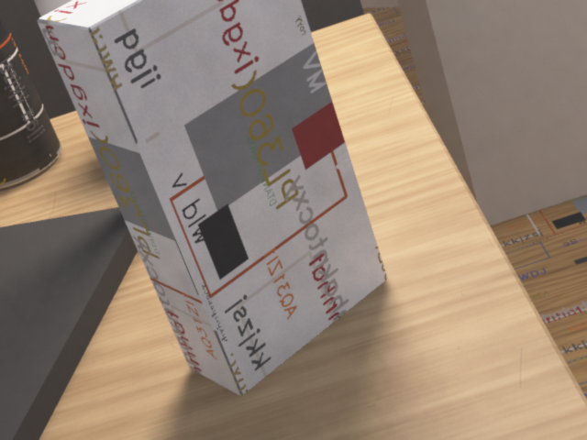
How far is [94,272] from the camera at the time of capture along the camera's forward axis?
23.75 inches

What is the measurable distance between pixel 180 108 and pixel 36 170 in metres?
0.345

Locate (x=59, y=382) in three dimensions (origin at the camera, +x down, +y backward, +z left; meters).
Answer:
(0.077, -0.541, 0.111)

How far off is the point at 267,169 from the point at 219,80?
0.154ft

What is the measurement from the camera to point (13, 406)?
1.704ft

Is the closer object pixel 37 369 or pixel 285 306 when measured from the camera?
pixel 285 306

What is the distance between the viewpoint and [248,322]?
0.494 m

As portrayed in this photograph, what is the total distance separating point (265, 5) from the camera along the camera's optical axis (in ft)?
1.520

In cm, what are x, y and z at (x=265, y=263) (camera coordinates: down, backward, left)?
(1.9, -49.3, 1.2)

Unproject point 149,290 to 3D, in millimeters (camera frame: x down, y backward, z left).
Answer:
(37, -603, 76)

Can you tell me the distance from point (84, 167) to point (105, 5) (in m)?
0.343

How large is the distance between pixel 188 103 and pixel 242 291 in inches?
3.47

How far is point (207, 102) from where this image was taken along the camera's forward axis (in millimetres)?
456

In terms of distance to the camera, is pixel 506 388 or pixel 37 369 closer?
pixel 506 388

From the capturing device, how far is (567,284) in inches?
73.20

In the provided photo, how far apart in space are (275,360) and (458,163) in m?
1.669

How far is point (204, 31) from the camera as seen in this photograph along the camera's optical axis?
447mm

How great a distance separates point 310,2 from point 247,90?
600 mm

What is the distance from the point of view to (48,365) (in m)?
0.540

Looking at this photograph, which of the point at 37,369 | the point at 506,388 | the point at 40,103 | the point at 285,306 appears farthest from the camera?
the point at 40,103

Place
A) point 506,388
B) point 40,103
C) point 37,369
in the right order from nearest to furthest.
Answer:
point 506,388 → point 37,369 → point 40,103

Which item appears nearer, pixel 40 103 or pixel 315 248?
pixel 315 248

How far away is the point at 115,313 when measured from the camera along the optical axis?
59.4 centimetres
